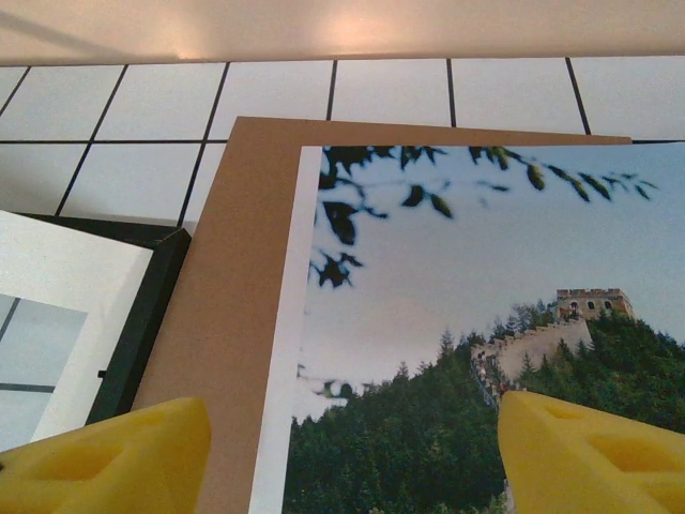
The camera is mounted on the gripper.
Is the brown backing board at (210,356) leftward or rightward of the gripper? Left.
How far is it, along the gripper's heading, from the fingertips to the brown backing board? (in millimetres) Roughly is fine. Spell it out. One hundred thirty-four millimetres.
